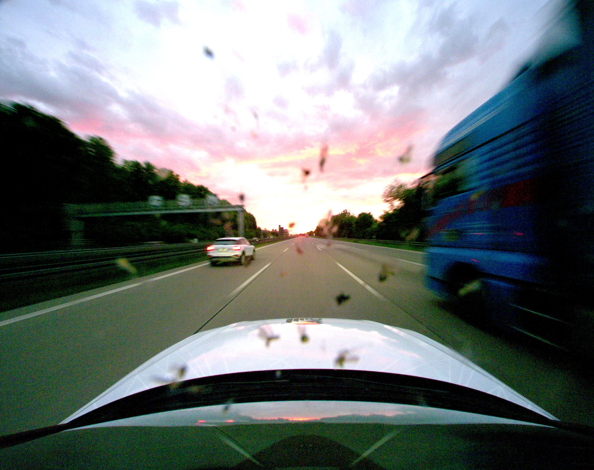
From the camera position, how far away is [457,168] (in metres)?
3.72

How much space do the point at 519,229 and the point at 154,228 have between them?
197 feet

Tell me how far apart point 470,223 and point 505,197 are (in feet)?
2.35

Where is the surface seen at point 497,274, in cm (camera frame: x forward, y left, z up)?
(336, -297, -61)

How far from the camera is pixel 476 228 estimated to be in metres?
3.52

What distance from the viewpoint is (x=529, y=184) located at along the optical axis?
2678 millimetres

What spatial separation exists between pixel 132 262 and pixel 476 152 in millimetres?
11357

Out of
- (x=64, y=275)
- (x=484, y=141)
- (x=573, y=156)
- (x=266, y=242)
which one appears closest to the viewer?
(x=573, y=156)

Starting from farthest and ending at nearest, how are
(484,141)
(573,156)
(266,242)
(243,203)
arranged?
(266,242) → (243,203) → (484,141) → (573,156)

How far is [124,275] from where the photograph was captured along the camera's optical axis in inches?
335

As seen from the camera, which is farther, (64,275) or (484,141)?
(64,275)

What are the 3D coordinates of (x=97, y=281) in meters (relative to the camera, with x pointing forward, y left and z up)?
(7.62, 7.00, -1.62)

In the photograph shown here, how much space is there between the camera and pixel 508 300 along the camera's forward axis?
305 centimetres

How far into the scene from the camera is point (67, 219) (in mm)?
30091

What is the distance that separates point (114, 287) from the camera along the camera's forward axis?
271 inches

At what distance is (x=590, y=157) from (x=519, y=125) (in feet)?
3.11

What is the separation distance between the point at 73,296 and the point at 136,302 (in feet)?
7.08

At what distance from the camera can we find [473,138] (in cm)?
368

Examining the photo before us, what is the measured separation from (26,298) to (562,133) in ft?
33.9

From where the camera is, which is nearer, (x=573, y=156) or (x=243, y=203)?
(x=573, y=156)

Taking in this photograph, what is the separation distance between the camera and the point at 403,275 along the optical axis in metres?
7.99

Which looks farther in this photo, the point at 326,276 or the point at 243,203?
the point at 243,203

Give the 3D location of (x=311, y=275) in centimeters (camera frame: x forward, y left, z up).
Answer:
(819, -39, -153)
